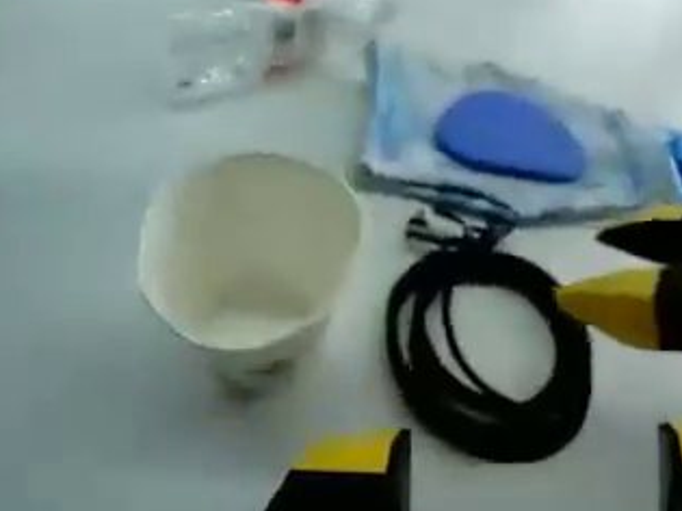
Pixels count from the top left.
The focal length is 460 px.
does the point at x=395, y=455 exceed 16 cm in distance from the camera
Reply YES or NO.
NO.
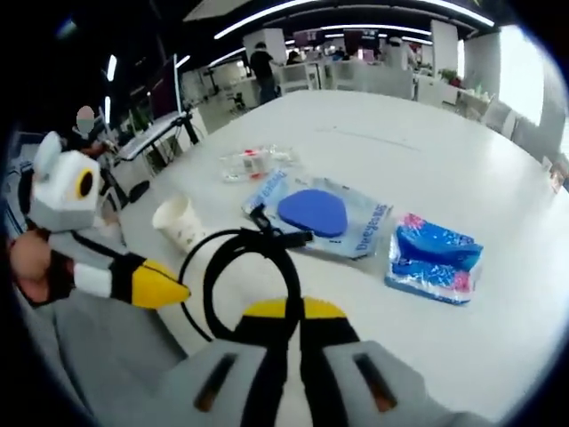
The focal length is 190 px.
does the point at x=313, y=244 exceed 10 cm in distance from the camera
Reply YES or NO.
YES.
